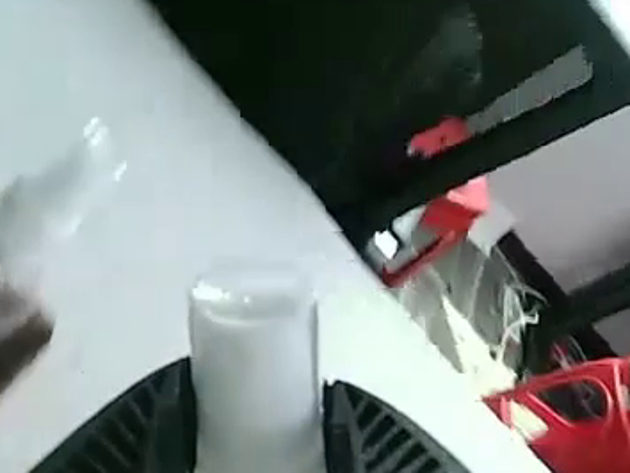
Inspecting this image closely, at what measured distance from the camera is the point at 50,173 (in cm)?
23.1

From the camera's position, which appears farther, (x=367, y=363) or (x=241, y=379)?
(x=367, y=363)

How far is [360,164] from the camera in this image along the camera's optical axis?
2.199 ft

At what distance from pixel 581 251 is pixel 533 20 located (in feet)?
5.427

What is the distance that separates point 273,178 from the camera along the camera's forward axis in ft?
1.743

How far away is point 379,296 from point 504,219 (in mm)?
1620

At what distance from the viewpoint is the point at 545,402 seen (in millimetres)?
1660

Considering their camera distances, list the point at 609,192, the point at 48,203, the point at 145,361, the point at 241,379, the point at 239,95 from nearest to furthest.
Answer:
1. the point at 241,379
2. the point at 48,203
3. the point at 145,361
4. the point at 239,95
5. the point at 609,192

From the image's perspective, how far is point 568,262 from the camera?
83.61 inches

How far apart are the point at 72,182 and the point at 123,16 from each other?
0.301 m

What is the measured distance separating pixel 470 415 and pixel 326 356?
0.137 metres

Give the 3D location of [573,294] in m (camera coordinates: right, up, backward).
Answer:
(0.698, -0.157, -2.159)

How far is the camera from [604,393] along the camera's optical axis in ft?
5.209

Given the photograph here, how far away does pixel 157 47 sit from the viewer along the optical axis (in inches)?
20.12

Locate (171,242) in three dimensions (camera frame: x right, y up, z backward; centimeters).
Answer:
(-7.9, -0.4, -44.2)

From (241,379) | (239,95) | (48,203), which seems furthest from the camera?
(239,95)

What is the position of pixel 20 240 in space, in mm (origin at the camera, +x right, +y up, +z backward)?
(-85, -1, -234)

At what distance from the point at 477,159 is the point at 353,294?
0.502 ft

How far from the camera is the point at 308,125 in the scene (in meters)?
0.658

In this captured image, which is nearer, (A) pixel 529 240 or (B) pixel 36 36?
(B) pixel 36 36

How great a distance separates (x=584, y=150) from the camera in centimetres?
196.8

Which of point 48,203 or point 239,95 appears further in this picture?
point 239,95

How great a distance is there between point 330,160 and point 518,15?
193 millimetres
